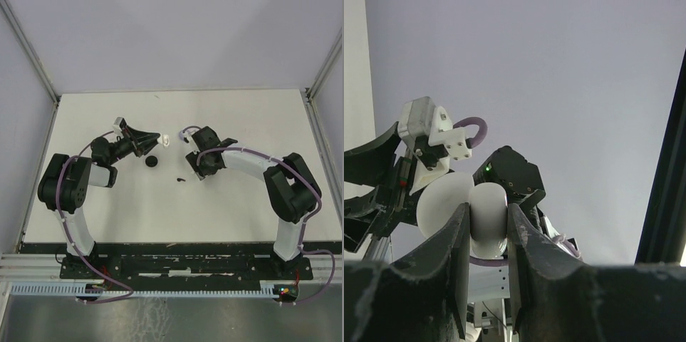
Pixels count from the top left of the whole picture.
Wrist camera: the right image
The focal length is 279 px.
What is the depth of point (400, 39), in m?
0.712
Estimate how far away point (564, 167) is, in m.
0.899
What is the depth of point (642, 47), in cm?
82.4
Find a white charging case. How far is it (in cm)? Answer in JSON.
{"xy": [490, 214], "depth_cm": 13.8}
